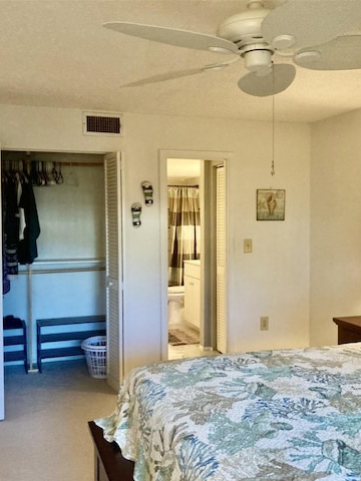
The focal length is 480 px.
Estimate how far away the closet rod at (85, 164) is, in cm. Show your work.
Edge pixels: (62, 164), (103, 164)
Actual size ≈ 43.0 cm
Apparent size = 103 - 62 = 41 px
Depth = focal length * actual size / apparent size = 480 * 43.0 / 41 = 503.4 cm
